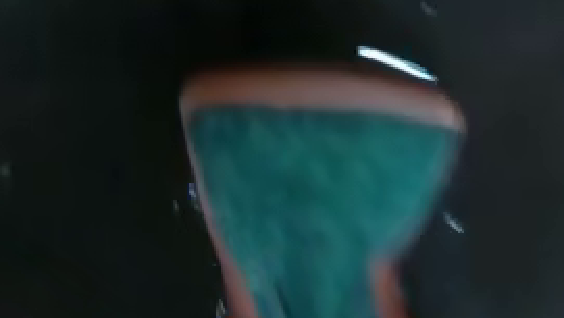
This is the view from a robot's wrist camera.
Q1. Does the sponge located at (321, 285) or the spot at pixel (473, 240) sit farther from the camera?
A1. The spot at pixel (473, 240) is the more distant one.

Q2. Does the spot at pixel (294, 190) or the spot at pixel (80, 279) sit farther from the camera?
A2. The spot at pixel (80, 279) is the more distant one.

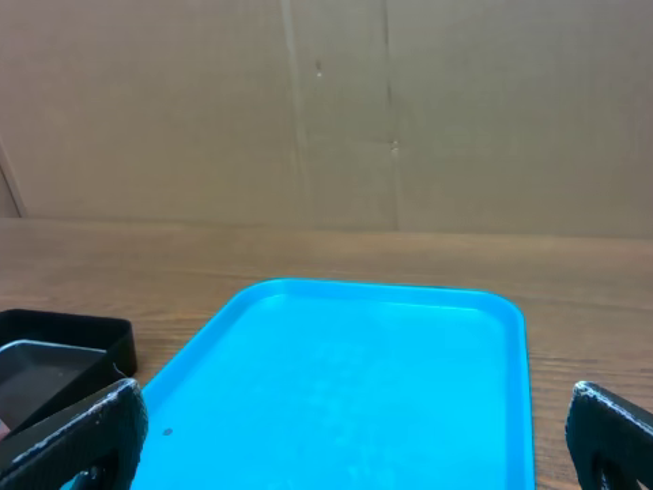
Q3. Does the cardboard wall located at (358, 110) or the spot at pixel (384, 391) sit farther from the camera?
A3. The cardboard wall located at (358, 110) is the more distant one.

Q4. Does the spot at pixel (645, 135) or the tray located at (358, 381) sit farther from the camera?
A4. The spot at pixel (645, 135) is the more distant one.

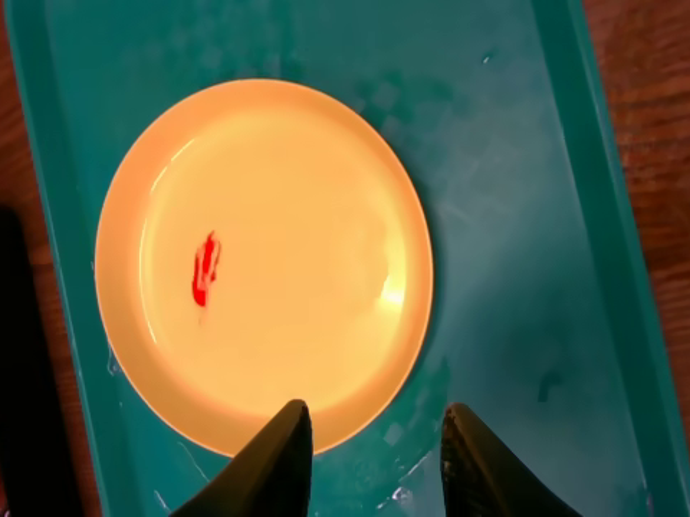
Q5. Does the smeared plate located at (263, 259) or the blue tray located at (549, 287) sit farther from the camera?
A5. The smeared plate is the more distant one.

